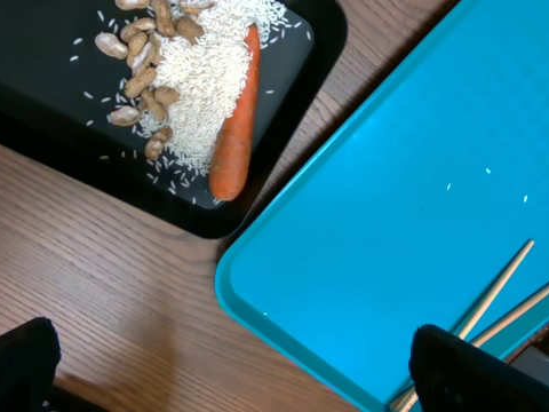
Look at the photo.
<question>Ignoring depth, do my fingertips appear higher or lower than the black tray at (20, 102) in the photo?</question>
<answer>Lower.</answer>
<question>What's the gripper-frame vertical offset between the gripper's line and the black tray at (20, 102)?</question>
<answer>Up by 2.2 cm.</answer>
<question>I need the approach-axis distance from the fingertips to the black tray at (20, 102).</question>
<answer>Around 20.7 cm.</answer>
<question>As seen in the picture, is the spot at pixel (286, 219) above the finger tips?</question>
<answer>Yes.</answer>
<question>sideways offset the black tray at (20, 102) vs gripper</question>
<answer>Left by 15.9 cm.</answer>
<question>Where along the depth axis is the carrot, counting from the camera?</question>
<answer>Around 27.5 cm.</answer>
